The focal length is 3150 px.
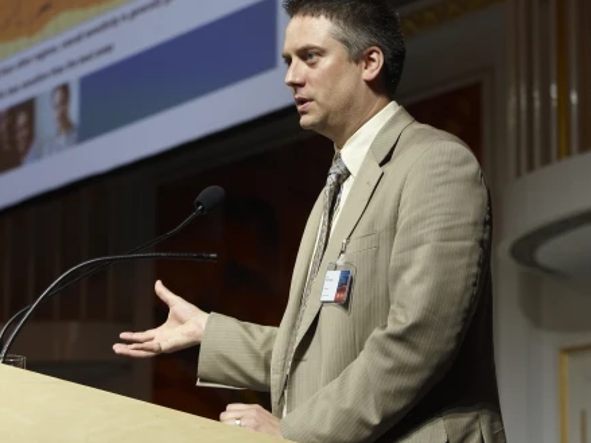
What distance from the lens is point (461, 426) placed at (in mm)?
4568

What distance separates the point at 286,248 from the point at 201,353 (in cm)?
814

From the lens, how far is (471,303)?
455 cm

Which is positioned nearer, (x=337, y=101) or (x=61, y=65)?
(x=337, y=101)

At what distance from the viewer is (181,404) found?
13.9 metres

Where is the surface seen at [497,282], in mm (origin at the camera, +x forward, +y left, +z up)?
(12011, -771, -231)

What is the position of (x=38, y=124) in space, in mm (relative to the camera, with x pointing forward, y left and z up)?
(11830, 966, 364)

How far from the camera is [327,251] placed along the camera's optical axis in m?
4.97

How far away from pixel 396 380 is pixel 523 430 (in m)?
7.32

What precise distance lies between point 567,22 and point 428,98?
1.46 metres

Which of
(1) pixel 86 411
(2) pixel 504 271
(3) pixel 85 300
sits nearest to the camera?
(1) pixel 86 411

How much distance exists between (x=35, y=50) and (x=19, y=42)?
200mm

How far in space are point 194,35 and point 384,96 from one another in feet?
18.2

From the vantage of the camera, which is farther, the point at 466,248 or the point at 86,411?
the point at 466,248

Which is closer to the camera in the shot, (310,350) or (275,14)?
(310,350)

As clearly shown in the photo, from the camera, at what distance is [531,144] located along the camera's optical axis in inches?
457

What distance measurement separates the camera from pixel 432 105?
499 inches

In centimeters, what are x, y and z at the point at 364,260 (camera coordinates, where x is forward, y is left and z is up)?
(479, -10, -6)

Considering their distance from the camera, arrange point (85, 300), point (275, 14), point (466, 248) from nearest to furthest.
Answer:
point (466, 248), point (275, 14), point (85, 300)

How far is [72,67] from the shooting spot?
458 inches

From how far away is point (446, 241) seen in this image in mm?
4553

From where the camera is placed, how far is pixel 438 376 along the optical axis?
4462 millimetres

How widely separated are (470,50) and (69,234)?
3.01m
